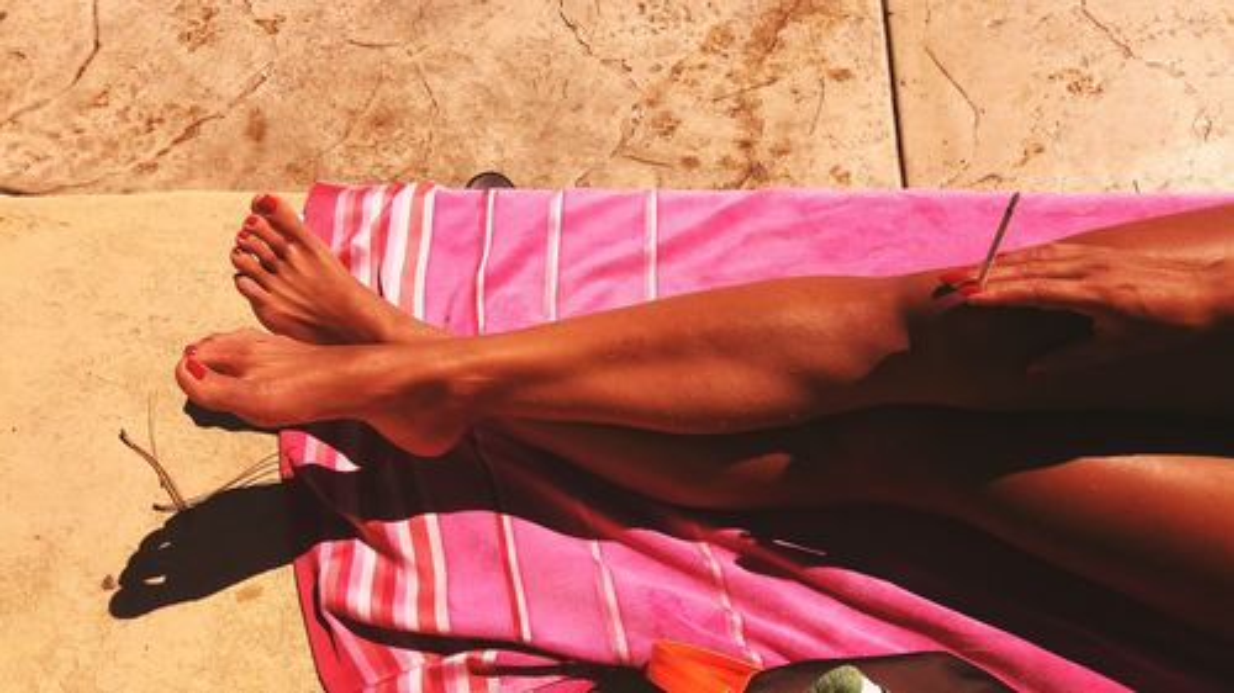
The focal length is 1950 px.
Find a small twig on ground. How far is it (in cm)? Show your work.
Pixel: (159, 469)
Endpoints: (122, 430), (186, 506)
Span in pixels = √((186 − 122)² + (506 − 430)²) = 99 px
Actual span ≈ 8.5 cm
Distance = focal length × actual span ÷ span in pixels = 1950 × 8.5 ÷ 99 = 167.4 cm
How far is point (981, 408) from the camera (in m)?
1.430
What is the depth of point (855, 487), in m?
1.512
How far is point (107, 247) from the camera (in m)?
1.777
